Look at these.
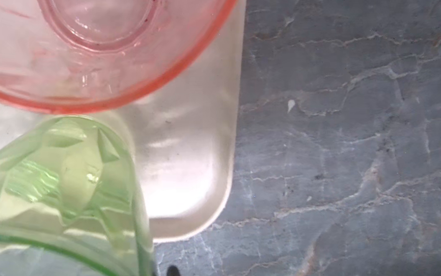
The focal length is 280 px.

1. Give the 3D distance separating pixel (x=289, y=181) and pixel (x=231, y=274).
About 70 mm
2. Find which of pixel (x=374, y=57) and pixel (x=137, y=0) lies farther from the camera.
Pixel (x=374, y=57)
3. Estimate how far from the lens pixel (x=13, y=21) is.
About 119 mm
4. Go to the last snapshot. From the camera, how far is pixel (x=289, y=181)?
About 196 mm
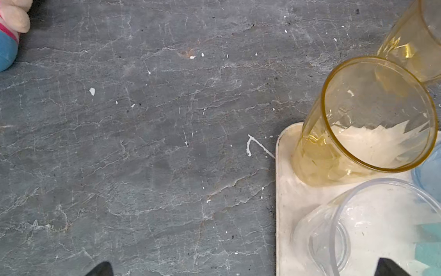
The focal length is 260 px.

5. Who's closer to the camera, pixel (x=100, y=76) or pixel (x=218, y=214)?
Pixel (x=218, y=214)
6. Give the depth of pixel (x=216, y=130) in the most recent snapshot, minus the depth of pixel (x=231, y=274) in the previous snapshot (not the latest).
120 mm
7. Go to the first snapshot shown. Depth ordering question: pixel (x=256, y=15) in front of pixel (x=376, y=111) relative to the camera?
Yep
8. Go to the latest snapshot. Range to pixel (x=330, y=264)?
About 150 mm
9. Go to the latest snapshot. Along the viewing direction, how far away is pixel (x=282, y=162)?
About 304 mm
